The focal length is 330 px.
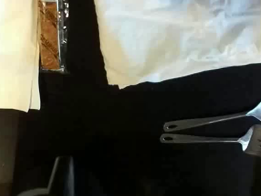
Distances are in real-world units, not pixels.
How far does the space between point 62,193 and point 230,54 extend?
458 mm

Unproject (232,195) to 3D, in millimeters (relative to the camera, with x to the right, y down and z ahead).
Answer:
(205, 198, 683)

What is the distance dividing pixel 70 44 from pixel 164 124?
21.0cm

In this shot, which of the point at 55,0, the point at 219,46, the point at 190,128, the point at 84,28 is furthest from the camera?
the point at 190,128

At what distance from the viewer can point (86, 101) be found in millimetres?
524

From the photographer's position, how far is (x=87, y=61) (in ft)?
1.631

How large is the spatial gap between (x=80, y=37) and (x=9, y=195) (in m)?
0.304

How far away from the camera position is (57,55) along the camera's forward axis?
0.468 meters

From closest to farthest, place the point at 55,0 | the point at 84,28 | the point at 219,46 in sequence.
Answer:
the point at 55,0 → the point at 84,28 → the point at 219,46

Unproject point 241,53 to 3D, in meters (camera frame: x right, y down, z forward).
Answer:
(0.168, -0.066, 0.539)

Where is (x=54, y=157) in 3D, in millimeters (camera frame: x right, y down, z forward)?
(-129, 100, 552)

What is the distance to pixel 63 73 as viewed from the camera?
1.610 feet

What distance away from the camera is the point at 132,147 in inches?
22.85

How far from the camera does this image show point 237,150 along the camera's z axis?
0.636 metres

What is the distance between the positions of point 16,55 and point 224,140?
386 millimetres

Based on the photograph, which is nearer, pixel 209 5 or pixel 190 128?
pixel 209 5

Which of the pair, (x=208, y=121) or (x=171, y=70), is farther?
(x=208, y=121)

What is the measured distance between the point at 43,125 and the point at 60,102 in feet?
0.158

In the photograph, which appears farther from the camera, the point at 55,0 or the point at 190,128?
the point at 190,128

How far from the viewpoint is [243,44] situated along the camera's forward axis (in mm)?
535

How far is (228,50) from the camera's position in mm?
528

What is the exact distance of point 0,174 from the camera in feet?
1.781

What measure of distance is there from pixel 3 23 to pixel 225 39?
321mm
